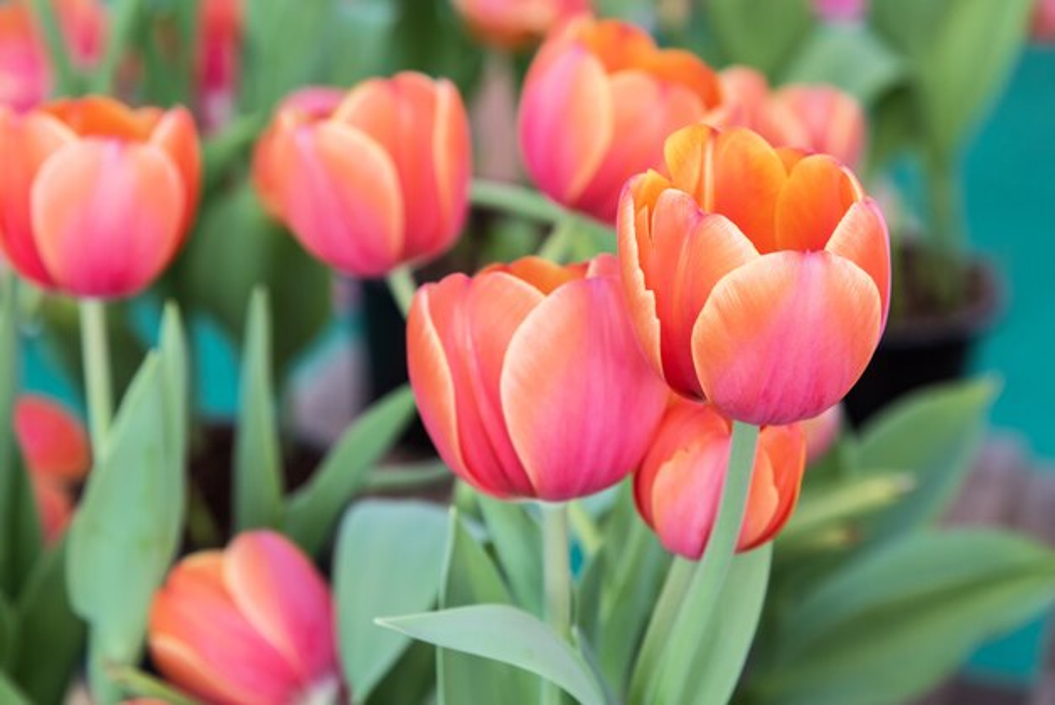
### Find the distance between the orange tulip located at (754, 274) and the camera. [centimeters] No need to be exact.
47 centimeters

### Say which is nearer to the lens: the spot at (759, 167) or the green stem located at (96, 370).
The spot at (759, 167)

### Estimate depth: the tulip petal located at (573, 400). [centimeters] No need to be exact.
52 centimeters

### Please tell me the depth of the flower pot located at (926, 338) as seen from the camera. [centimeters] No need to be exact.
120 centimeters

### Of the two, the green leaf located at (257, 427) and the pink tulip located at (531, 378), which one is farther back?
The green leaf

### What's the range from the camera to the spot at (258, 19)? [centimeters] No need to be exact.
92 centimeters

